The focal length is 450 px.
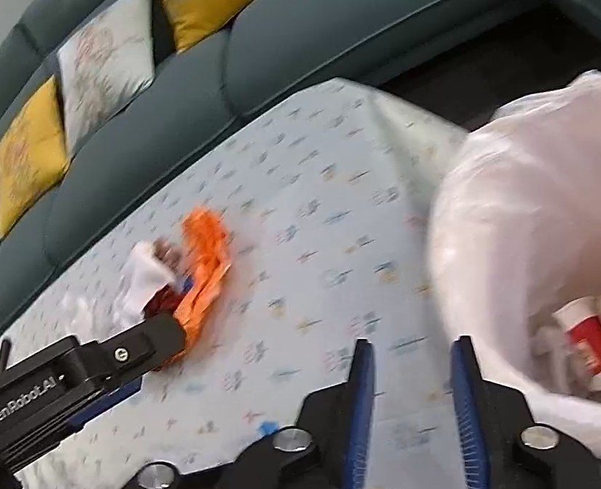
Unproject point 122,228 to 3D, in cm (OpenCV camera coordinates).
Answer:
(-26.9, -2.3, 63.6)

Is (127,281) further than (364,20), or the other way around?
(364,20)

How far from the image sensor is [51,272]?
3.821 ft

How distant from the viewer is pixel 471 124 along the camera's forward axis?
0.94 m

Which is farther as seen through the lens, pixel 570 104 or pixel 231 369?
pixel 231 369

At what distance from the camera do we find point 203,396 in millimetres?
354

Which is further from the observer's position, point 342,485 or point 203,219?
point 203,219

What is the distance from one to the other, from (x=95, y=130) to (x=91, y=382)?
4.179ft

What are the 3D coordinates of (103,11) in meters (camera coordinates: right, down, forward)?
(-0.672, -0.713, 1.200)

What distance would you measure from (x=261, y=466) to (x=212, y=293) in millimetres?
317

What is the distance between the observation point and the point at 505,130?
0.28 metres

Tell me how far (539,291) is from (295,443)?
363 millimetres

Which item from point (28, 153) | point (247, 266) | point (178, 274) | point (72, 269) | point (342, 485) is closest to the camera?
point (342, 485)

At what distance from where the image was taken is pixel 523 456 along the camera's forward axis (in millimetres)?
68

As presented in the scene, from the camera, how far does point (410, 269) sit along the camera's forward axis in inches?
11.73

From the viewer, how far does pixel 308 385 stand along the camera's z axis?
0.30 meters

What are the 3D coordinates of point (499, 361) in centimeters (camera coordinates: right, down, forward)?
(9.7, 5.9, 20.3)

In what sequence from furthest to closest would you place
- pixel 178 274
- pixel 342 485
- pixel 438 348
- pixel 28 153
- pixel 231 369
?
pixel 28 153, pixel 178 274, pixel 231 369, pixel 438 348, pixel 342 485

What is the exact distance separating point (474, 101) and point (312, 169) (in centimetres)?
72.2

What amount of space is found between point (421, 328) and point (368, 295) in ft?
0.16

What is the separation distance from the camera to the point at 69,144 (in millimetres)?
1279

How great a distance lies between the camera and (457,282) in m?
0.24

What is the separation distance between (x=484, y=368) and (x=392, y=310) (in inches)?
3.71
